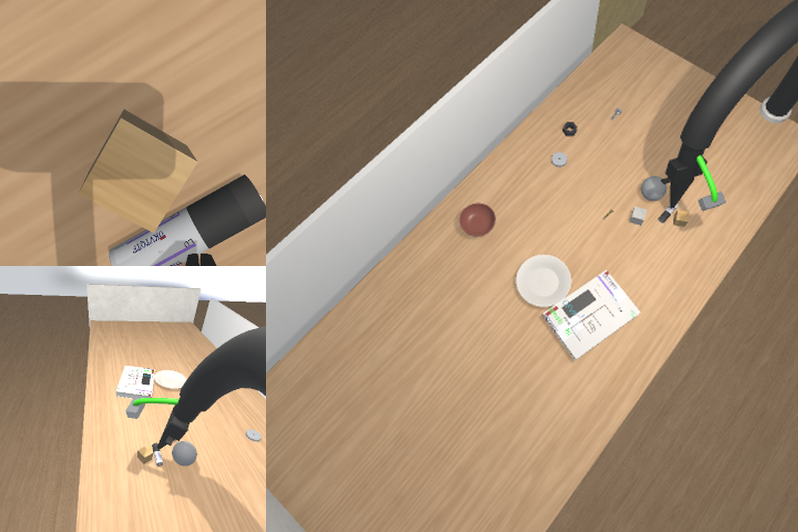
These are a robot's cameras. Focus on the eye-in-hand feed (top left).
| estimated depth of the spot at (241, 248) | 0.181 meters |
| estimated depth of the battery at (188, 233) | 0.158 meters |
| estimated depth of the cube at (138, 171) | 0.142 meters |
| estimated depth of the spot at (119, 156) | 0.141 meters |
| estimated depth of the spot at (257, 98) | 0.169 meters |
| estimated depth of the spot at (103, 33) | 0.166 meters |
| depth at the spot at (29, 99) | 0.171 meters |
